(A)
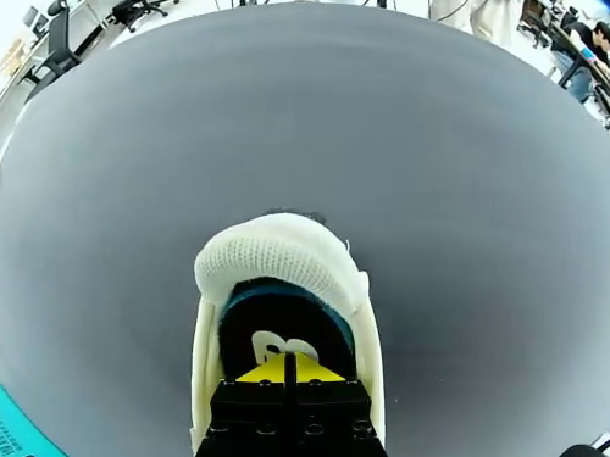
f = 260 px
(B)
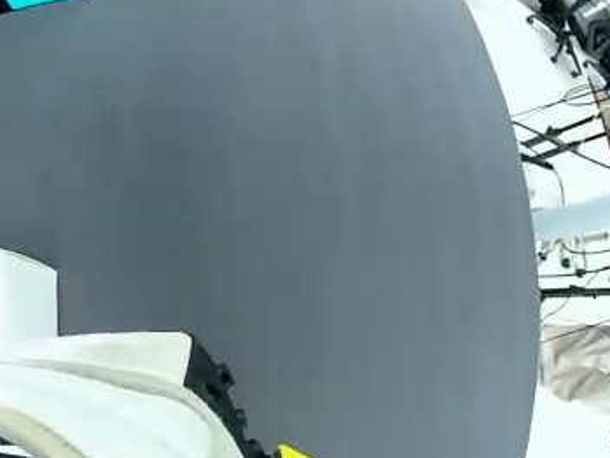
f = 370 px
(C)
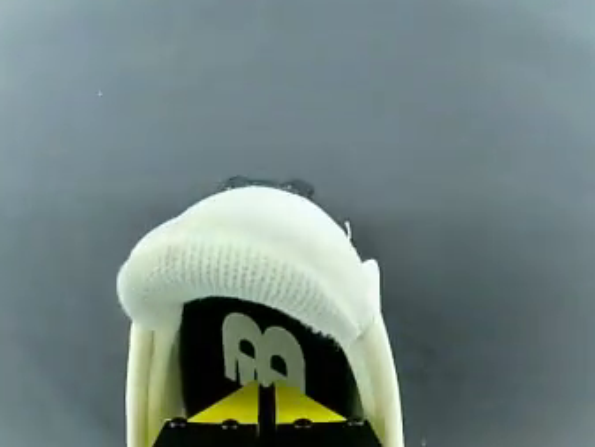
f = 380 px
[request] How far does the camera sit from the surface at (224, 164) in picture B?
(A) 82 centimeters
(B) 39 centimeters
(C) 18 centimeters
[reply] B
